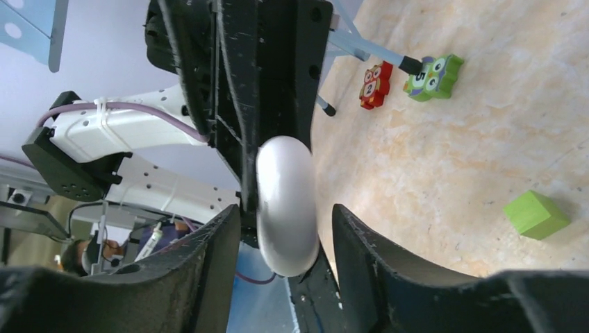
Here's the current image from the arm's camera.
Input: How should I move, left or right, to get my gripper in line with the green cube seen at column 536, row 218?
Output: right
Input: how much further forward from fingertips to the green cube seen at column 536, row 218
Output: approx. 1.2 in
